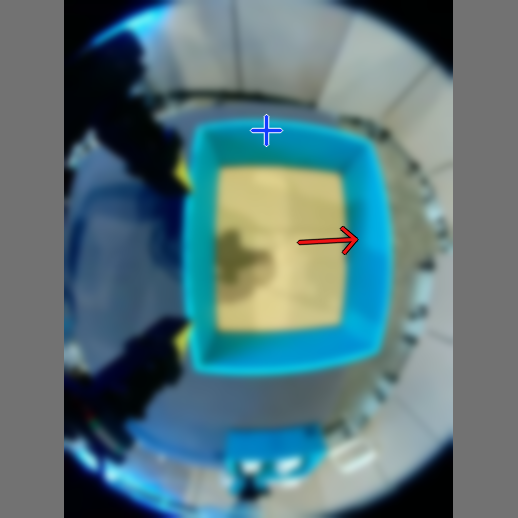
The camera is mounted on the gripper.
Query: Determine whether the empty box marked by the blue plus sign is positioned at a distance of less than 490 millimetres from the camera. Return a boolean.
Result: true
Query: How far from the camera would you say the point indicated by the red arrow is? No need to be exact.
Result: 302 millimetres
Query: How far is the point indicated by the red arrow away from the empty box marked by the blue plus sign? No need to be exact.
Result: 261 millimetres
